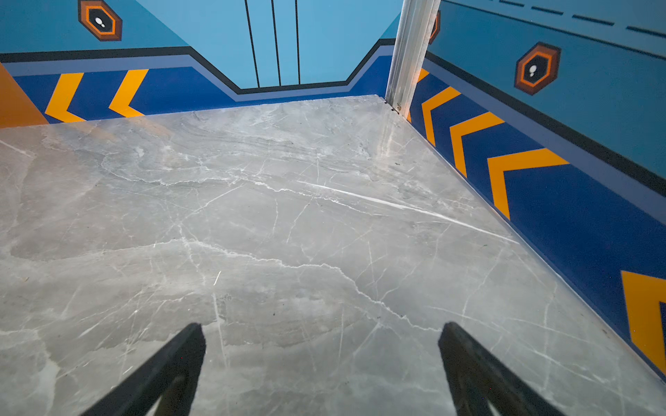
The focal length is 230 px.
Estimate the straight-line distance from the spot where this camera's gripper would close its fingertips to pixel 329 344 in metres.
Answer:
0.081

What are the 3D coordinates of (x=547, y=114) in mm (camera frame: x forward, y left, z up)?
(248, -237, 86)

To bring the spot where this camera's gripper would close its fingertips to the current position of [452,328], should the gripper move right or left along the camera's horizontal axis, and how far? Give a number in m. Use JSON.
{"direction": "right", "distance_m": 0.048}

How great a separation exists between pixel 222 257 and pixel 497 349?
0.725ft

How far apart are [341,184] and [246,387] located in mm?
192

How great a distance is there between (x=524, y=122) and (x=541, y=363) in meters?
0.236

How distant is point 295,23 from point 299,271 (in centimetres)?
36.1

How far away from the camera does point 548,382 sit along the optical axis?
152 mm

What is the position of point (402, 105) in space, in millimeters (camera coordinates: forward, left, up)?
(473, -156, 179)

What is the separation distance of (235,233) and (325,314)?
0.360 ft

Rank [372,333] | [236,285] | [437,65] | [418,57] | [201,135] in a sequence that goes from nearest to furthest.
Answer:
[372,333] < [236,285] < [201,135] < [437,65] < [418,57]

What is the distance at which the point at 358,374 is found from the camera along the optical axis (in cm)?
15.2

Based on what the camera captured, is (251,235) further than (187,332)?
Yes

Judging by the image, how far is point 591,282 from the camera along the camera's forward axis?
23.5 centimetres

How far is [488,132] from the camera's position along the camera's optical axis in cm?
31.7

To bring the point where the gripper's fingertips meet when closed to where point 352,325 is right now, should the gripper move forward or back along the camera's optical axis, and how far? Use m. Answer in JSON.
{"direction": "forward", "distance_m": 0.077}

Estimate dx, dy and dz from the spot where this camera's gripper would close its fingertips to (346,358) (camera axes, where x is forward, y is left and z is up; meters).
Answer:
(0.063, -0.015, -0.049)

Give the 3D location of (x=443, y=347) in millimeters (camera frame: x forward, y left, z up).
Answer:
(92, -47, -54)

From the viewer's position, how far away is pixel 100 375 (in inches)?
5.77

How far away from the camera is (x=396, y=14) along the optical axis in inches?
15.79

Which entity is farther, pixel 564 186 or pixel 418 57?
pixel 418 57

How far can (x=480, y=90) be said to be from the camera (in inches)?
12.55

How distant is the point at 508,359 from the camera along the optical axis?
0.527ft

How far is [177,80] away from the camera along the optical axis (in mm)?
373

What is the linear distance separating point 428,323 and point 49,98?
0.559 metres

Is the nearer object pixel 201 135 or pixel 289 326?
pixel 289 326

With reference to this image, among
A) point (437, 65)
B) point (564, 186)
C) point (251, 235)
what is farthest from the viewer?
point (437, 65)
